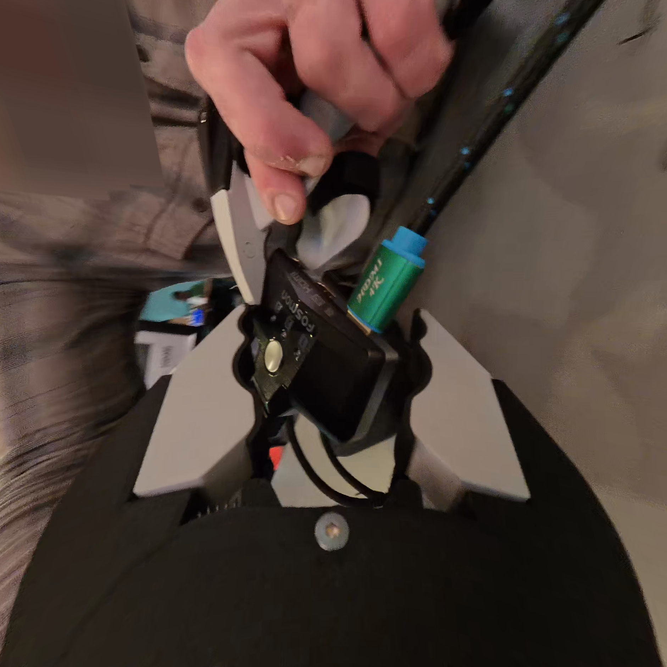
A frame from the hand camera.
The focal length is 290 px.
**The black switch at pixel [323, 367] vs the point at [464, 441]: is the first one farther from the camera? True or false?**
True.

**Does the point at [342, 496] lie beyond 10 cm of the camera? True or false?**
True.

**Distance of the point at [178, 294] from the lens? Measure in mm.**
3815 mm.

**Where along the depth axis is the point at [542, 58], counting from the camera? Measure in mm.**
67 mm.

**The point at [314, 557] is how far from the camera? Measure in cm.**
4.6 cm.

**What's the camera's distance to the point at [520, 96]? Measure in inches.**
2.8 in.

